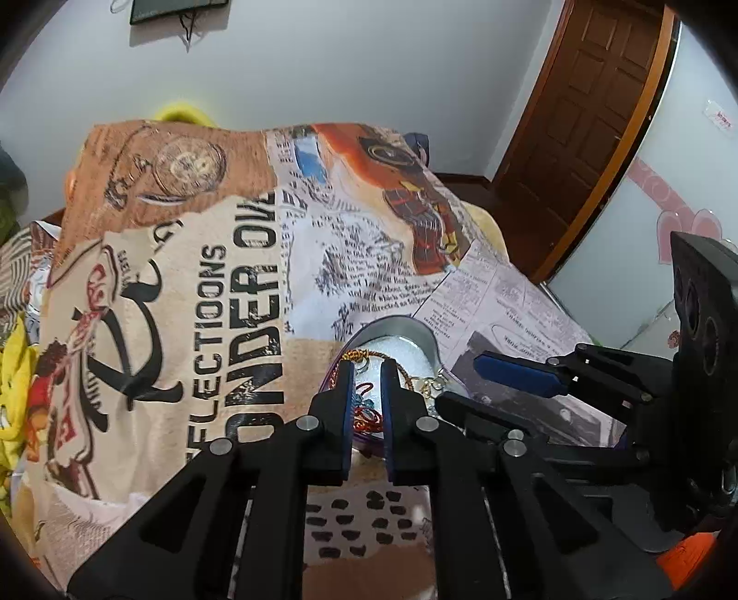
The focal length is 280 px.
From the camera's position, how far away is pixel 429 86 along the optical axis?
1.200 metres

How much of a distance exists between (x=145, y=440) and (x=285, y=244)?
0.200 metres

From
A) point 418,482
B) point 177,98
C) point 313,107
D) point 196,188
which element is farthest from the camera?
point 313,107

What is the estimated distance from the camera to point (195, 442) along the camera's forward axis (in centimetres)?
13.2

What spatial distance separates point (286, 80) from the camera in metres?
0.913

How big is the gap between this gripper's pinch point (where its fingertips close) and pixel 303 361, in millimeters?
71

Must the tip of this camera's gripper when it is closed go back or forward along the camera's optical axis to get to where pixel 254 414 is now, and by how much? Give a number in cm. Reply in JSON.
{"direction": "forward", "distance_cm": 2.3}

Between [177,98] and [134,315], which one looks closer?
[134,315]

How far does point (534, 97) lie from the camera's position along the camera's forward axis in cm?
133.3

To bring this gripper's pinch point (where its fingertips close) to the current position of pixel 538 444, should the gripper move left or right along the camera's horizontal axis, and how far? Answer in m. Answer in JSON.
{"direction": "right", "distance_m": 0.069}

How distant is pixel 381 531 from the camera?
0.127m

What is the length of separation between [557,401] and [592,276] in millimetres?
1057

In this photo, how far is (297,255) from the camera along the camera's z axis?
244mm

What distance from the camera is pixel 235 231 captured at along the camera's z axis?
0.781 feet

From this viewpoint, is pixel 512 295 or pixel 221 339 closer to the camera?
pixel 221 339

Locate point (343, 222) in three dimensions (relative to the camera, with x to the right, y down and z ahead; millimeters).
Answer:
(-29, -80, 295)

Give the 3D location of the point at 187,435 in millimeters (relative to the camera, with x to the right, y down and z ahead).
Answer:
(-112, 85, 132)

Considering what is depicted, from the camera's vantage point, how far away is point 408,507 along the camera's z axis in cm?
14.3

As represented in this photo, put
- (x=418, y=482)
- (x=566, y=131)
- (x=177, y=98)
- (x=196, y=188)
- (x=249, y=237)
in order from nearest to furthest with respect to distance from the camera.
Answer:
(x=418, y=482) → (x=249, y=237) → (x=196, y=188) → (x=177, y=98) → (x=566, y=131)

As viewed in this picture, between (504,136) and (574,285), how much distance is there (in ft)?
4.319

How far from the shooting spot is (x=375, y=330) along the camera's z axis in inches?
8.05

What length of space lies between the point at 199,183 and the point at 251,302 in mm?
281

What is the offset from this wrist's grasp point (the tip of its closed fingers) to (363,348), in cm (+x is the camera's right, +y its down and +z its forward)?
(-0.4, 0.1, 6.7)

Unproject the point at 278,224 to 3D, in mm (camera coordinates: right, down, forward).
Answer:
(-90, -72, 263)

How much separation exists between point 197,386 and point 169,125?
0.514 meters

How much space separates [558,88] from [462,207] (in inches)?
68.66

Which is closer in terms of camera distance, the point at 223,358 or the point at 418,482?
the point at 418,482
